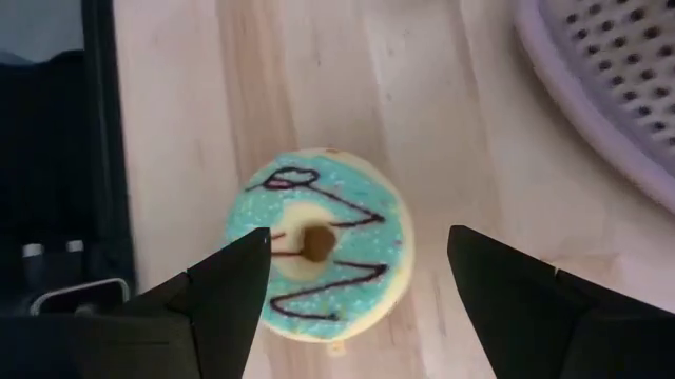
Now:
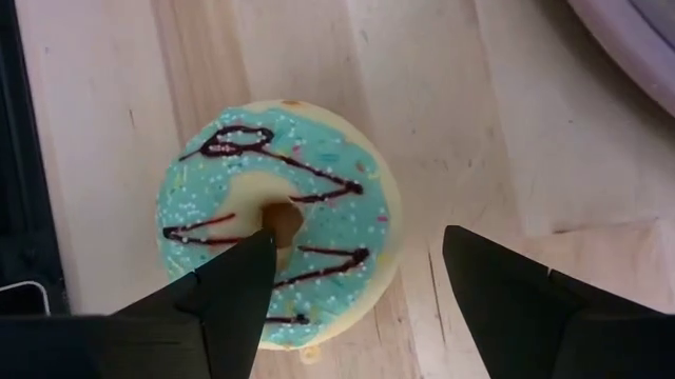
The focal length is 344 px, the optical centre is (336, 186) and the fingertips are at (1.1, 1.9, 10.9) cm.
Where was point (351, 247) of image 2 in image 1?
[374, 263]
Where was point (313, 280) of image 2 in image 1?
[344, 287]
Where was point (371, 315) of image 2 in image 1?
[386, 322]
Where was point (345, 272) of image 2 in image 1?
[368, 281]
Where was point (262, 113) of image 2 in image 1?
[311, 158]
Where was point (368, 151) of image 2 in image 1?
[391, 191]
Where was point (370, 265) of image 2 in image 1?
[388, 278]
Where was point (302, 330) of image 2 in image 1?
[333, 325]
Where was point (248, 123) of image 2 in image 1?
[301, 166]
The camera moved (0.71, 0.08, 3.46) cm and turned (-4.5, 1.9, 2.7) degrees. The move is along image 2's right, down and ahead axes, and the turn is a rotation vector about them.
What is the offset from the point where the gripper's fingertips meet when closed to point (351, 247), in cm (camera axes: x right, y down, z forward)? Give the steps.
Same point in image 1: (374, 263)
Lens distortion: small
Corrected for the turn = (374, 263) rotated by (4.5, -1.9, -2.7) degrees = (365, 233)
Shift in x = 365 - 351 = 14 px
Pixels from centre = 365 - 336 = 29 px
Depth = (focal length × move right - pixels from centre × move ahead) / shift = (344 × 0.71 - 29 × 3.46) / 14 = (244.24 - 100.34) / 14 = 143.9 / 14 = 10.3 cm
Right of the camera = (x - centre x) × depth / focal length = (351 - 336) × 10.3 / 344 = 0.4 cm
Down from the camera = (y - centre y) × depth / focal length = (247 - 186) × 10.3 / 344 = 1.8 cm
From the fingertips = (right, down, depth) - fingertips = (0.4, 1.8, 10.3) - (1.1, 1.9, 10.9) = (-0.7, -0.1, -0.6) cm
Between the fingers? yes
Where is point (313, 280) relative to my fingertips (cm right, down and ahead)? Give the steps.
Same point in image 1: (344, 287)
Lens distortion: small
Corrected for the turn = (344, 287) rotated by (4.5, -1.9, -2.7) degrees = (337, 258)
Shift in x = 337 - 313 = 24 px
Pixels from centre = 337 - 336 = 1 px
Depth = (focal length × move right - pixels from centre × move ahead) / shift = (344 × 0.71 - 1 × 3.46) / 24 = (244.24 - 3.46) / 24 = 240.78 / 24 = 10.0 cm
Right of the camera = (x - centre x) × depth / focal length = (313 - 336) × 10.0 / 344 = -0.7 cm
Down from the camera = (y - centre y) × depth / focal length = (280 - 186) × 10.0 / 344 = 2.7 cm
From the fingertips = (right, down, depth) - fingertips = (-0.7, 2.7, 10.0) - (1.1, 1.9, 10.9) = (-1.8, 0.8, -0.9) cm
Between the fingers? yes
